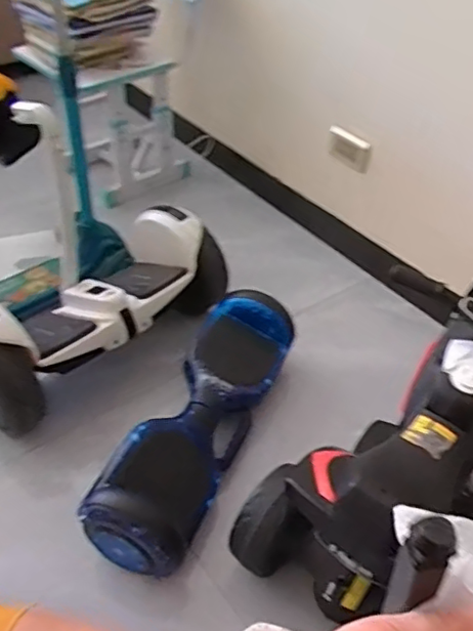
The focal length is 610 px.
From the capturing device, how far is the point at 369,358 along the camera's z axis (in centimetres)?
148.1

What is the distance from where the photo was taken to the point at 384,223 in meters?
1.786

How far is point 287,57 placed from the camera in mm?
1803

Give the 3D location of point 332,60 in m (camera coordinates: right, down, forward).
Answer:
(0.270, -0.717, 1.737)

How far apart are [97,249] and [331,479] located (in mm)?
881

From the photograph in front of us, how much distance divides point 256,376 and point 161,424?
22.4cm

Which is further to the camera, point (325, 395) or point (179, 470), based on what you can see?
point (325, 395)

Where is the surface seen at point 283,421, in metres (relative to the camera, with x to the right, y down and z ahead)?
(0.106, 0.241, 1.375)

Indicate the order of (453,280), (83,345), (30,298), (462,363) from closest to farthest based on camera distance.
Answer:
(462,363) → (83,345) → (30,298) → (453,280)

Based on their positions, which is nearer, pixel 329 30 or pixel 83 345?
pixel 83 345

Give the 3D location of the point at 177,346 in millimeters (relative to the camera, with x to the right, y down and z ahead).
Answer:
(-123, 66, 1268)

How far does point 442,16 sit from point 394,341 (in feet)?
2.640

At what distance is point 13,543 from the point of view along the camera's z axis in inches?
50.51

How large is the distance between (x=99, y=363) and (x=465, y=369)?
2.252 feet

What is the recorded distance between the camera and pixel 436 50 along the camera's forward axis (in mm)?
1564

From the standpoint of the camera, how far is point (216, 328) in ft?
4.057

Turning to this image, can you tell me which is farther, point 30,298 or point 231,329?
point 30,298

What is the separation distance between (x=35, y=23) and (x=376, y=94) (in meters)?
0.979

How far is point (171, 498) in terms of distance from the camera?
3.362 feet

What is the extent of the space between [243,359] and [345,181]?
868mm

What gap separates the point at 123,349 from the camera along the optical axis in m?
1.217

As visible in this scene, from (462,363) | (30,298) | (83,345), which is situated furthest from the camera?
(30,298)

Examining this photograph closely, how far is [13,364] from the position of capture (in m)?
1.141
